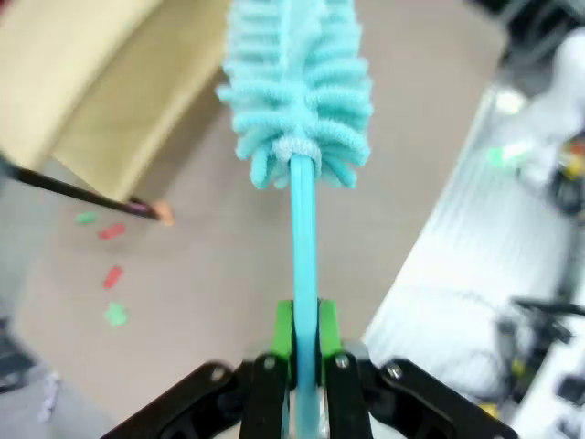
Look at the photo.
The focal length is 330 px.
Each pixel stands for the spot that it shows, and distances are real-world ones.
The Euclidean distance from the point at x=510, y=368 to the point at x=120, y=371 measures 87.7 centimetres.
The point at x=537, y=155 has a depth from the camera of 65.0 centimetres.
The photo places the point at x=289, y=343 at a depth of 11.7 centimetres.
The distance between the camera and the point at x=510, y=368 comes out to 65.8 centimetres.
